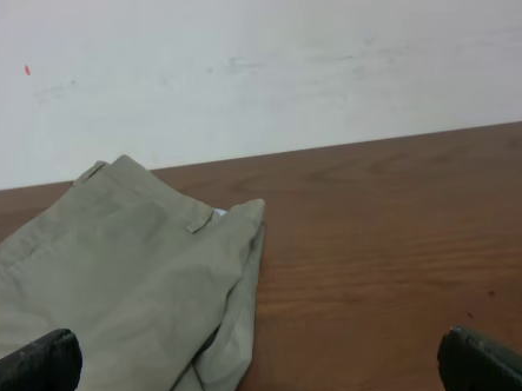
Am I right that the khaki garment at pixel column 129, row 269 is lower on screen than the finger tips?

No.

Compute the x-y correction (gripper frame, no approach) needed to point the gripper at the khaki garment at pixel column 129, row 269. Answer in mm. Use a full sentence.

The sideways and vertical offset from the gripper's axis to the khaki garment at pixel column 129, row 269 is 117 mm to the left and 123 mm down.

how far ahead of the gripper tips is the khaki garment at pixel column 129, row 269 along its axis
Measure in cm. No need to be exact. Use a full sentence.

Ignoring sideways offset, the khaki garment at pixel column 129, row 269 is ahead of the fingertips along the gripper's pointing direction by 21 cm.

